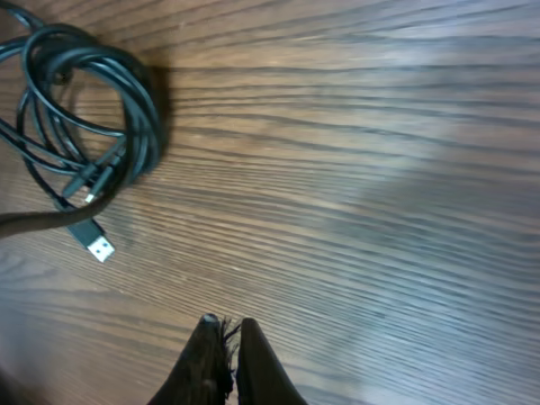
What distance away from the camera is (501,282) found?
0.487 ft

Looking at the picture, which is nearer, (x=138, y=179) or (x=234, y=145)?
(x=234, y=145)

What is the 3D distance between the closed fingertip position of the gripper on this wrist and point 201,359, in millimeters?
27

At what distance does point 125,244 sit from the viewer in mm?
247

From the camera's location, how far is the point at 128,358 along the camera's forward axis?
28.6 centimetres

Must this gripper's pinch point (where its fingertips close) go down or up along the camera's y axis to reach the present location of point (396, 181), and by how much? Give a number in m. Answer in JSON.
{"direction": "up", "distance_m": 0.043}

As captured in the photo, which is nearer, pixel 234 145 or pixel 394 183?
pixel 394 183

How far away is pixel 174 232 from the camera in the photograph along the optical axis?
221mm

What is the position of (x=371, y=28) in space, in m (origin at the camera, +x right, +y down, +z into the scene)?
(0.039, -0.067, 0.143)

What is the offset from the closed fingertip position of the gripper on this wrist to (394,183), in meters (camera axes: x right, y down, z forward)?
(0.060, -0.042, 0.061)

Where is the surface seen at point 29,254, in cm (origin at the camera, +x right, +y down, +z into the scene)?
(-22.1, 4.8, 31.5)

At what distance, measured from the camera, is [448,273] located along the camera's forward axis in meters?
0.16

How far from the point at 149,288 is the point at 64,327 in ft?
0.47

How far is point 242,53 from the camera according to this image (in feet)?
0.55

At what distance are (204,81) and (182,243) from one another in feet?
0.32

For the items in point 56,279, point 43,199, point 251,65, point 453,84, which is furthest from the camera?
point 56,279

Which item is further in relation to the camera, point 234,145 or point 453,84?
point 234,145

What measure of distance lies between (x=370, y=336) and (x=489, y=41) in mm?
133

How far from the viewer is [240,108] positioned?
177mm

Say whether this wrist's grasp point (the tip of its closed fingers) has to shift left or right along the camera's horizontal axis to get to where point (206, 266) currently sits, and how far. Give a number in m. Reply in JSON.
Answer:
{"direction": "left", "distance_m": 0.030}

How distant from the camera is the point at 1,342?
0.41 metres

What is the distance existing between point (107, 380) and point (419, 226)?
0.982 ft

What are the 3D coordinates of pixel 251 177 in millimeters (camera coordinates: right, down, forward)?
(-10, -13, 186)

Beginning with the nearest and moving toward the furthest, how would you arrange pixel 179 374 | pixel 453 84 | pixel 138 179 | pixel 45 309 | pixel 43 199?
pixel 179 374
pixel 453 84
pixel 138 179
pixel 43 199
pixel 45 309

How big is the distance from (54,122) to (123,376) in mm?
214

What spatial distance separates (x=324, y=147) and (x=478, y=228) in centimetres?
6.8

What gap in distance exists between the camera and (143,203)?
22.7 centimetres
